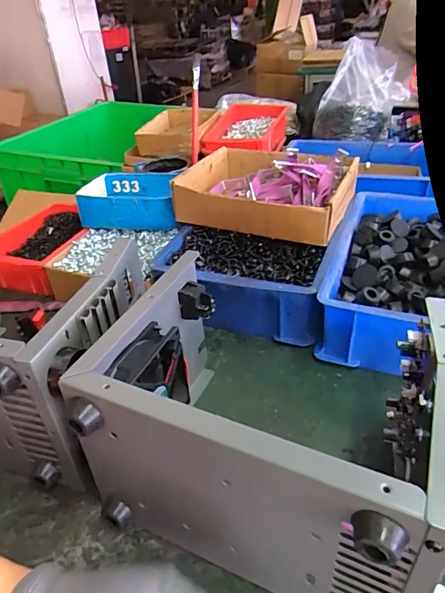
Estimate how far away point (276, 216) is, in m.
0.587
